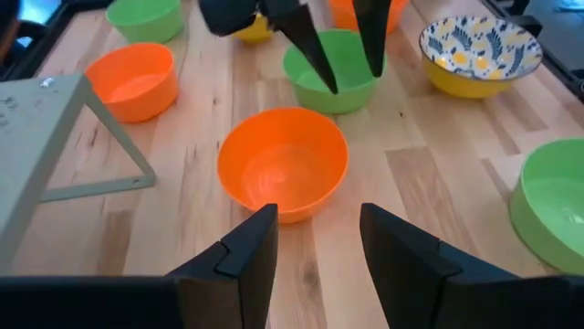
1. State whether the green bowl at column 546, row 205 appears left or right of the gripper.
right
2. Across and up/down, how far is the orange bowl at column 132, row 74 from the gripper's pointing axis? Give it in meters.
left by 0.240 meters, up by 0.037 meters
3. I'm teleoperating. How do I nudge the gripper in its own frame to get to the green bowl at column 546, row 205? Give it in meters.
right by 0.214 meters, down by 0.065 meters, forward by 0.137 meters
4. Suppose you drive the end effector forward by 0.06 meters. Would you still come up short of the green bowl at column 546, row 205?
yes
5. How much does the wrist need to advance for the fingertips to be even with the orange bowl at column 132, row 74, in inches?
13.3 inches
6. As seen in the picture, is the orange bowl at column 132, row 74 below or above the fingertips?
above
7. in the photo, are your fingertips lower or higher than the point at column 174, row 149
lower
